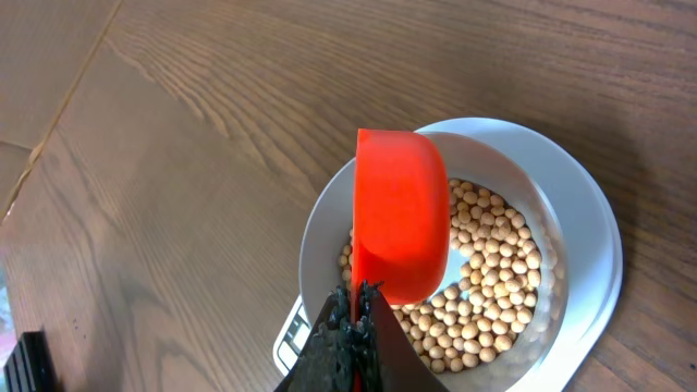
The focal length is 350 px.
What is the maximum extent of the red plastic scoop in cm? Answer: End to end, the red plastic scoop spans about 5.5 cm.
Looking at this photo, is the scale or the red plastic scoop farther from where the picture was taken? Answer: Between the scale and the red plastic scoop, the object deeper in the scene is the scale.
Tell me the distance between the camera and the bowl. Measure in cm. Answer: The camera's distance to the bowl comes out to 17.0 cm.
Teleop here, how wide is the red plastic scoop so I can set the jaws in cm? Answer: A gripper closing on the red plastic scoop needs an opening of about 2.9 cm.
